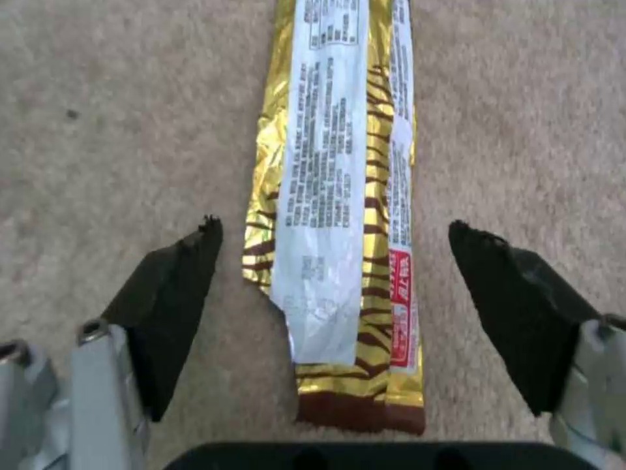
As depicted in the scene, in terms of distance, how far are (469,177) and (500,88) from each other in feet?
0.168

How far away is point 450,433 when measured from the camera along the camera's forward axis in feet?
0.397

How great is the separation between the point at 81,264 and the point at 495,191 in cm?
17.9

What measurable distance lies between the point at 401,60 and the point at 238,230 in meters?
0.098

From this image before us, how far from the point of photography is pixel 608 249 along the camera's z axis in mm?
159

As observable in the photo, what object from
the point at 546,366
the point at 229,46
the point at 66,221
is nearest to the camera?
the point at 546,366

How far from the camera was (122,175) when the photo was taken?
12.1cm

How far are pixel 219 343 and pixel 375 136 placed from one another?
0.089 m

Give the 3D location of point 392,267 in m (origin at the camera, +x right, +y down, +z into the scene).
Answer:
(0.031, 0.009, 0.124)

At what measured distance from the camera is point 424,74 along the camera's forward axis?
0.163 meters

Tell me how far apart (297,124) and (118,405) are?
0.099 m

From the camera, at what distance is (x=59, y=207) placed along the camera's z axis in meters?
0.115

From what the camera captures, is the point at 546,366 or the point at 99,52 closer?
the point at 546,366

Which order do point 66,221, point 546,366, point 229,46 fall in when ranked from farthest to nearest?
point 229,46, point 66,221, point 546,366

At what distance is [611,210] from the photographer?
166 millimetres

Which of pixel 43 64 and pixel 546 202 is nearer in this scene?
pixel 43 64

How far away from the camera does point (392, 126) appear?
5.48 inches

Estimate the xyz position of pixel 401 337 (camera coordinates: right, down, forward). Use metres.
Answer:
(0.033, 0.029, 0.122)

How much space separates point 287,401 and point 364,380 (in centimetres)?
3.0

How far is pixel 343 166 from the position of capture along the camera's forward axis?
12.9 cm

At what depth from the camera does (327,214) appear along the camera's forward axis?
0.125 meters

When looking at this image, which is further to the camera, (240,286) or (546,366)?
(240,286)

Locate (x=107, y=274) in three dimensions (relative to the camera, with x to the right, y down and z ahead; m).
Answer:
(-0.075, 0.010, 0.114)
